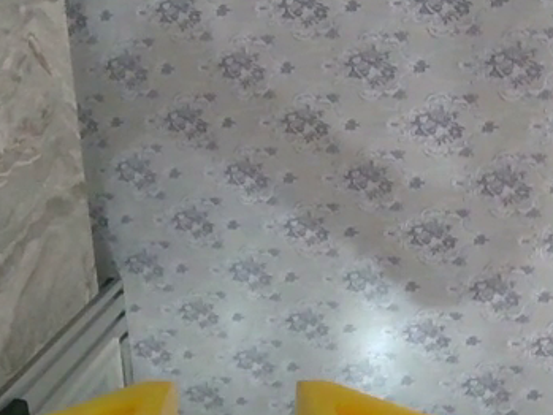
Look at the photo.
Input: How far from the camera would you say the spot at pixel (244, 89) is? Use millimeters. No need to be exact.
Output: Depth: 640mm.
Input: What's the additional depth of the spot at pixel (95, 365) compared with the spot at pixel (414, 18)? Use millimeters. No need to be exact.
Output: 101mm farther.
Input: Where along the depth axis is the spot at pixel (408, 184), counting from the camera? Use millimeters. No need to be exact.
Output: Around 648mm.
Input: What depth does the camera see the spot at pixel (209, 35) at? Use millimeters. No need to be exact.
Output: Approximately 627mm.
Input: Give the depth of the spot at pixel (221, 213) relative to the camera. Use millimeters. No need to be exact.
Output: Approximately 690mm.
Input: Checking: how far is the spot at pixel (425, 45) from my camera right now? Use millimeters. No need to be exact.
Output: I'd estimate 600mm.
